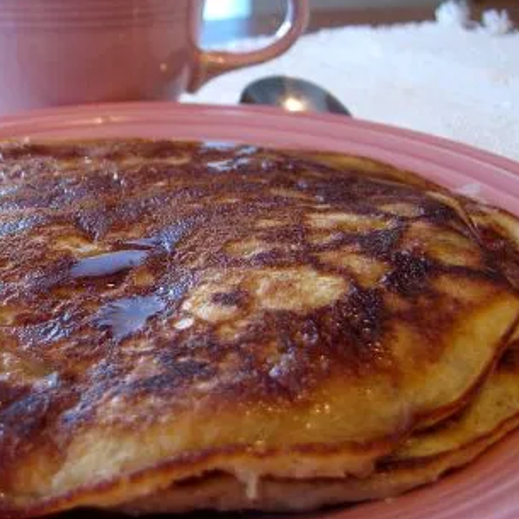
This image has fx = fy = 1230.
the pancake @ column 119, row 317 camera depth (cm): 26.8
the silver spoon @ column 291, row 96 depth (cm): 49.1
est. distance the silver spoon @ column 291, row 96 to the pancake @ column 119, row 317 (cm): 24.9
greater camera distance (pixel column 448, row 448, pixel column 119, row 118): pixel column 119, row 118
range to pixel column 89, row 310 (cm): 27.0
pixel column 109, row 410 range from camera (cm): 24.6
